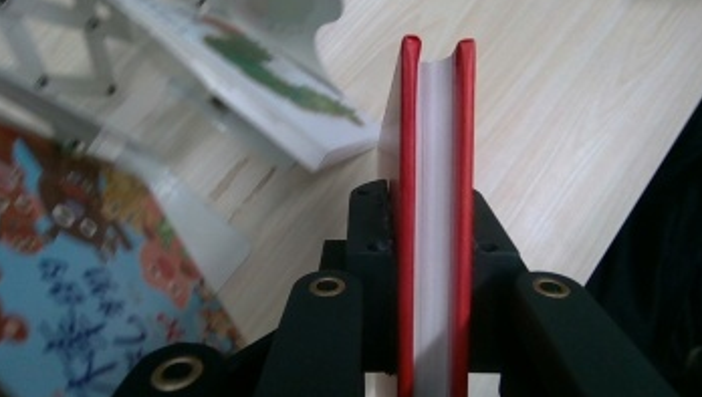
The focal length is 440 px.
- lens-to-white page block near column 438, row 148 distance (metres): 0.08
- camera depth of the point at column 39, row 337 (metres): 0.18
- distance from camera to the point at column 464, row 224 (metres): 0.08
